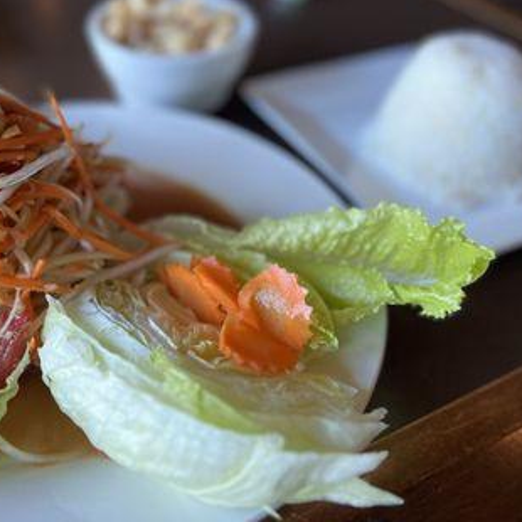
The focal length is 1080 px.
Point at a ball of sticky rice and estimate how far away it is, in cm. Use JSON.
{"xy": [463, 122], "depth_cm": 53.0}
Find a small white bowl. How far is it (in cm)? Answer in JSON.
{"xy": [175, 68], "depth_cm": 55.4}
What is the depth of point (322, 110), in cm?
57.7
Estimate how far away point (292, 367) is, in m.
0.409
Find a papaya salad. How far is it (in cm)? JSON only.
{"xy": [76, 305], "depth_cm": 42.5}
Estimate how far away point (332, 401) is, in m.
0.394
